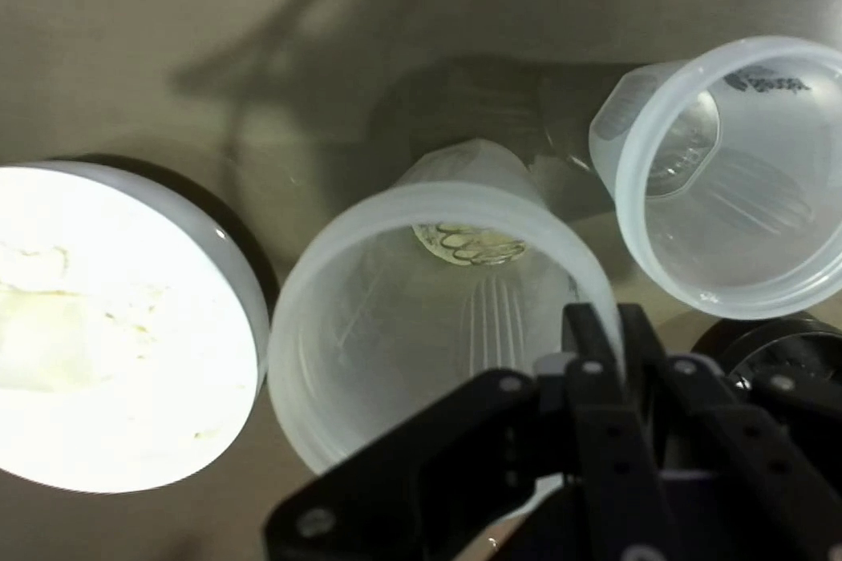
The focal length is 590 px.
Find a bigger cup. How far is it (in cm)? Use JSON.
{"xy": [750, 139], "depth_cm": 27.9}
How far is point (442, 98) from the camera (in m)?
0.296
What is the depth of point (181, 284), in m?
0.257
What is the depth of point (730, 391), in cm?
12.2
